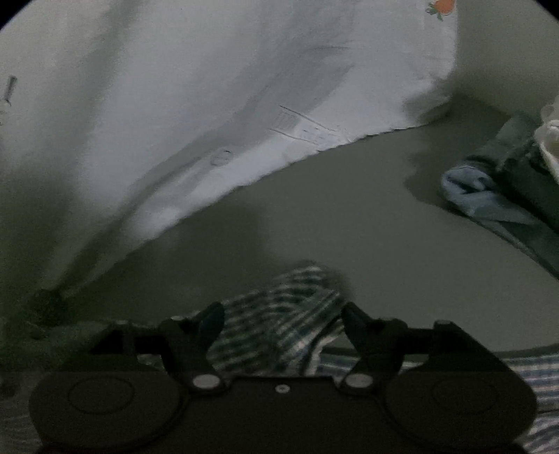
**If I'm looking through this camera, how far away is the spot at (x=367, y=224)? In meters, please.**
0.234 m

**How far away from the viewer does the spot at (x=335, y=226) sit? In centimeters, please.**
24.3 cm

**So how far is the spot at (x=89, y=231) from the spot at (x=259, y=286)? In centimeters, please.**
24.8 cm

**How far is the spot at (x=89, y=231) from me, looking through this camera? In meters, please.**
0.272 m

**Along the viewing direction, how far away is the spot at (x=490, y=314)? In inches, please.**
5.6 in

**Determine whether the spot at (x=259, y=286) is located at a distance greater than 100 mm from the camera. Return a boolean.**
True

